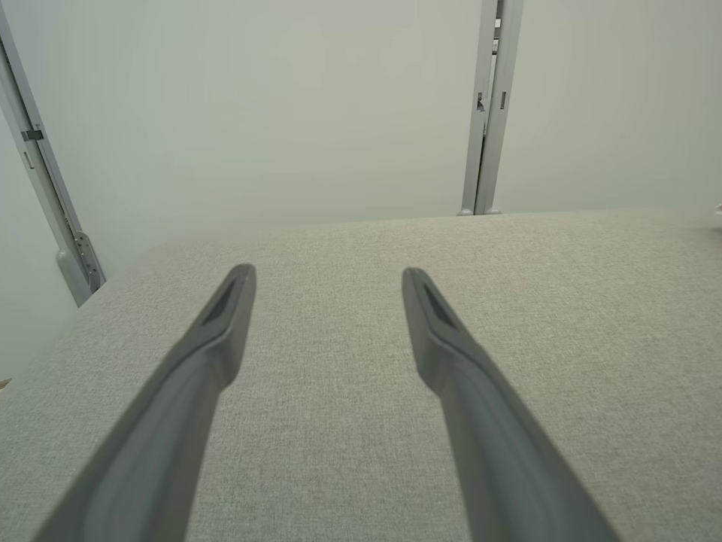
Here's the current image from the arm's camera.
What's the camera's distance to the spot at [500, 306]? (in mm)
Approximately 346 millimeters.
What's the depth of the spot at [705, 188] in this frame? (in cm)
Approximately 94.6 centimeters.
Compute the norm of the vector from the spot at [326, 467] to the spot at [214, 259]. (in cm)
Approximately 30.9 centimeters.
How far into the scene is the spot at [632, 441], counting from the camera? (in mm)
Approximately 240 millimeters.
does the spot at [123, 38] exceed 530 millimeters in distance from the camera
Yes.
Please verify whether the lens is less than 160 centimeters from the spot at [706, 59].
Yes.
